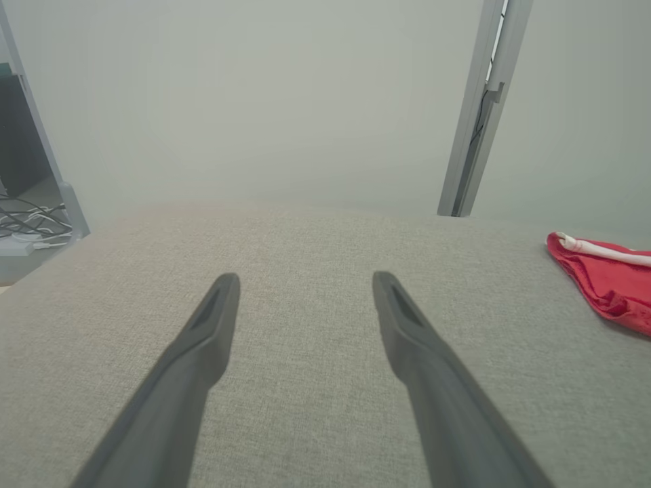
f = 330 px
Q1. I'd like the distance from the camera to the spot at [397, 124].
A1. 64 centimetres.

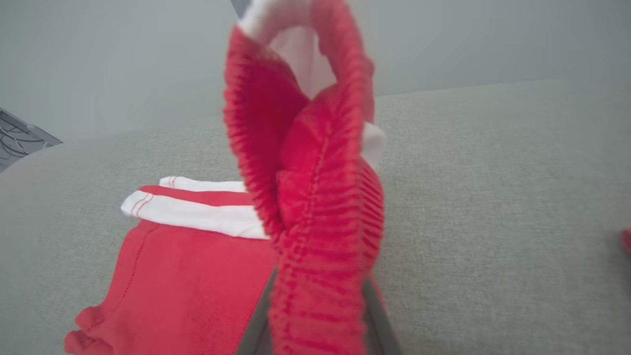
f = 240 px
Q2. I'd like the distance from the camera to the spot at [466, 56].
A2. 39 centimetres.

